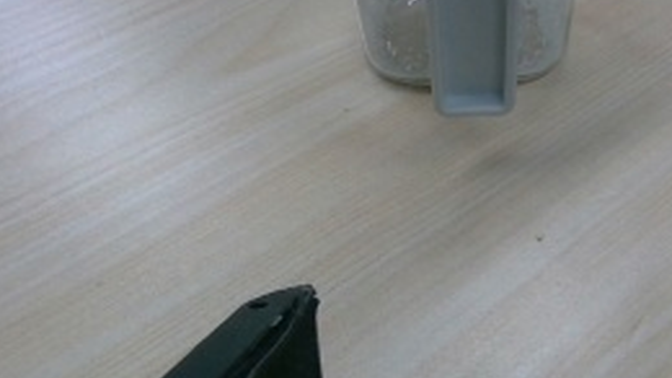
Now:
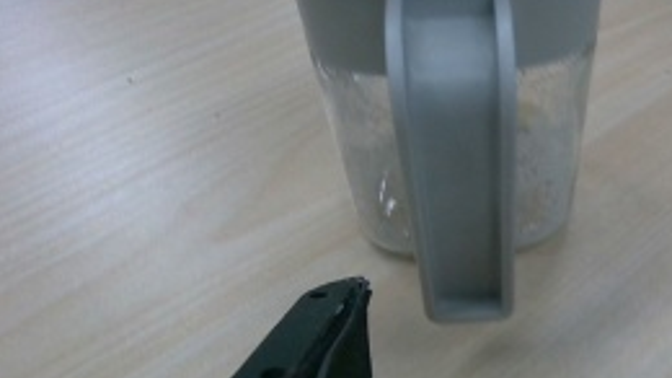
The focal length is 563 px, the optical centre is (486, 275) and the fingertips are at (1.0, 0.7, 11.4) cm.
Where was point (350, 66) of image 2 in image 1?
out of view
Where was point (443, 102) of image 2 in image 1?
out of view
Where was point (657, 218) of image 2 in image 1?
[647, 61]
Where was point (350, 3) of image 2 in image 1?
out of view
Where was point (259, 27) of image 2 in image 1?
out of view
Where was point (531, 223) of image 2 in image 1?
[528, 55]
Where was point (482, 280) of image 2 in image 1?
[488, 84]
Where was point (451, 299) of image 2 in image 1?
[459, 94]
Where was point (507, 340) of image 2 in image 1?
[504, 155]
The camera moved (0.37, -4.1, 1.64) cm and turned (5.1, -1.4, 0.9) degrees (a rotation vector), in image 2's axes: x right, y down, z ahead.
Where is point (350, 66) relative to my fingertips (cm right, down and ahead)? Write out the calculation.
In image 1: out of view, so can't triangulate
Depth ≈ 13.4 cm
Right of the camera = (x − centre x) × depth ÷ focal length = (350 − 486) × 13.4 ÷ 563 = -3.2 cm
Down from the camera = (y − centre y) × depth ÷ focal length = (66 − 275) × 13.4 ÷ 563 = -5.0 cm
Offset = (right, down, depth) − fingertips = (-3.2, -5.0, 13.4) − (1.0, 0.7, 11.4) = (-4.2, -5.7, 2.0) cm
Is that point where the fingertips would close? no
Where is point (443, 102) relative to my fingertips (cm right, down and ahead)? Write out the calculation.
In image 1: out of view, so can't triangulate
Depth ≈ 10.8 cm
Right of the camera = (x − centre x) × depth ÷ focal length = (443 − 486) × 10.8 ÷ 563 = -0.8 cm
Down from the camera = (y − centre y) × depth ÷ focal length = (102 − 275) × 10.8 ÷ 563 = -3.3 cm
Offset = (right, down, depth) − fingertips = (-0.8, -3.3, 10.8) − (1.0, 0.7, 11.4) = (-1.8, -4.0, -0.6) cm
Is that point where the fingertips would close? no
